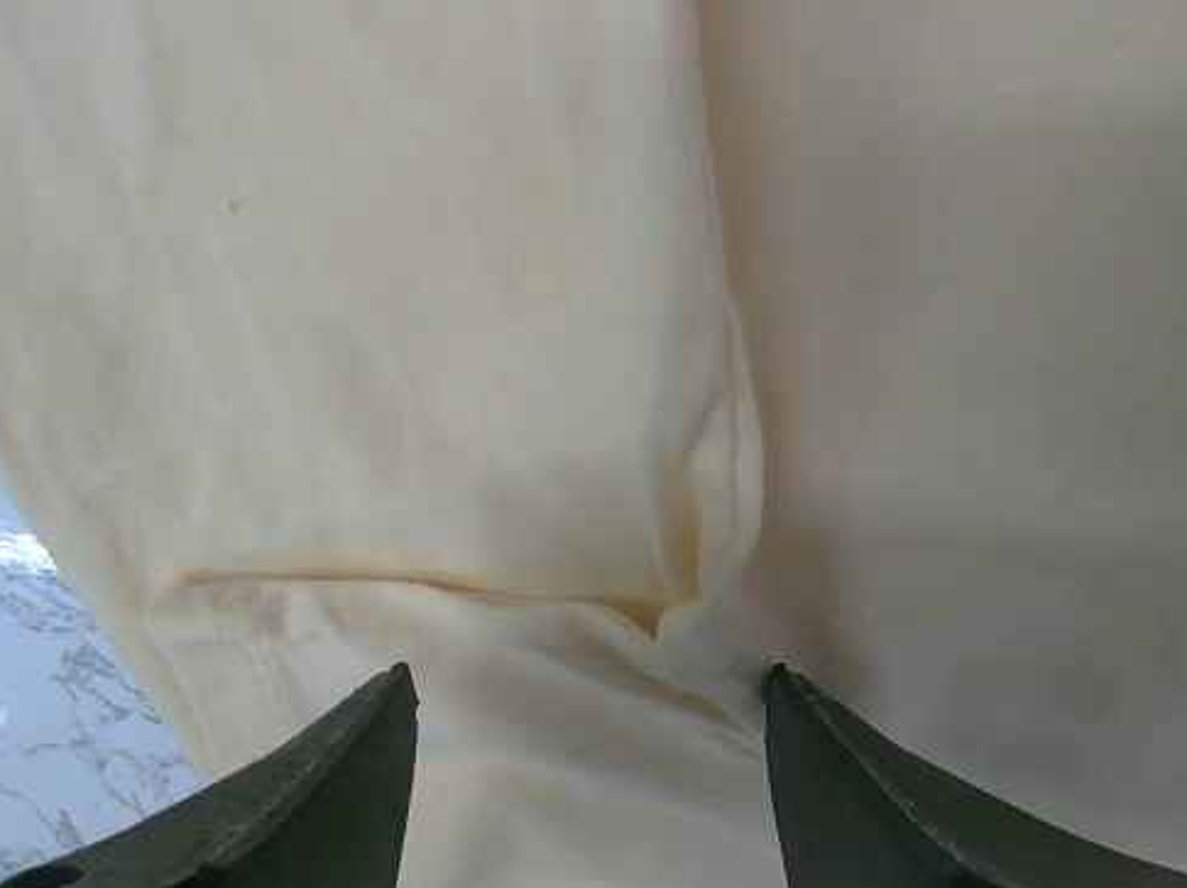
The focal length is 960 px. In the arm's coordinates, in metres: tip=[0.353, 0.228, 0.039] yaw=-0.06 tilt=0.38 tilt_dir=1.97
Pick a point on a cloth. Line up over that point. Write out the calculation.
Cloth: pixel (336, 321)
Going straight down, the gripper lands at: (606, 641)
Error right in the image: about -0.045 m
Error up in the image: about 0.050 m
Image right, in the arm's axes = (cos(yaw), sin(yaw)) = (cos(-0.06), sin(-0.06)) = (0.998, -0.060)
Image up, in the arm's axes = (-sin(yaw), cos(yaw)) = (0.060, 0.998)
Move = error right * image right + error up * image up = -0.045 * (0.998, -0.060) + 0.050 * (0.060, 0.998) = (-0.042, 0.053) m
New position = tip + move = (0.353, 0.228) + (-0.042, 0.053) = (0.311, 0.281) m
Distance to move = sqrt((-0.042)^2 + 0.053^2) = 0.068 m
Lined up before the move (within 0.02 m)? 0.068 >= 0.02, so no
